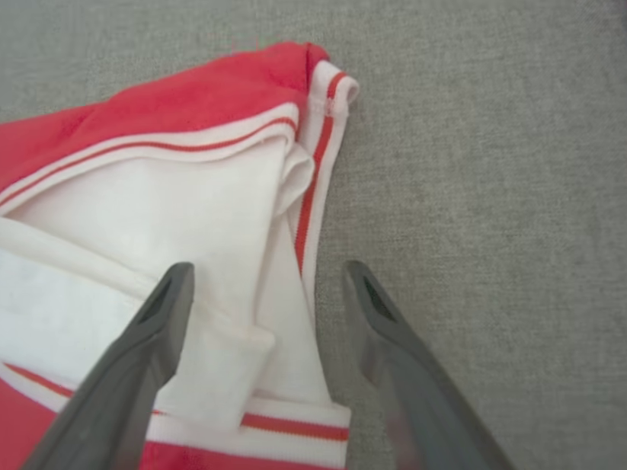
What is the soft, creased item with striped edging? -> A piece of fabric, possibly a garment or towel
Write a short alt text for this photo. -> A robot gripper hovers over a folded red and white cloth on a grey fabric-like surface.
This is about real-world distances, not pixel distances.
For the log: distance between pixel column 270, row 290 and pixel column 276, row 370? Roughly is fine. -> That's roughly 0.02 meters.
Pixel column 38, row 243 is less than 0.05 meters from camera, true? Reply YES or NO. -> NO.
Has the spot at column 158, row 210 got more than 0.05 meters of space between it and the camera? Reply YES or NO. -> YES.
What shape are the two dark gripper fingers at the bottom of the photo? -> They are long and narrow, tapering to rounded tips.
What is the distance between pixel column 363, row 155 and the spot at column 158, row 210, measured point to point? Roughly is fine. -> Straight line: 0.07 meters.
